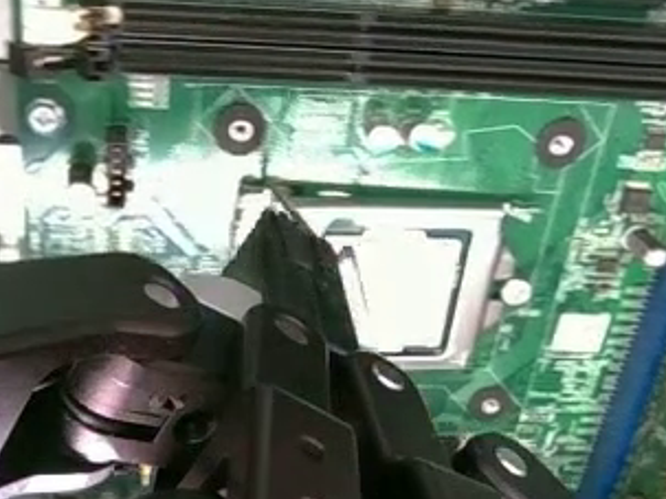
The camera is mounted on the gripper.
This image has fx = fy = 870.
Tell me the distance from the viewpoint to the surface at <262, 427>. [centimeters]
about 9.1 centimeters
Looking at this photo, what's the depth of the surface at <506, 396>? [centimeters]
about 24.7 centimeters
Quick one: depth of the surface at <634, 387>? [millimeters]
about 243 millimeters
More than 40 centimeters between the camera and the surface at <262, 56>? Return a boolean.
false
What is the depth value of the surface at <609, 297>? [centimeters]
about 23.8 centimeters
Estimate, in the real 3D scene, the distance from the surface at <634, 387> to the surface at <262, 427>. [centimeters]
about 17.6 centimeters
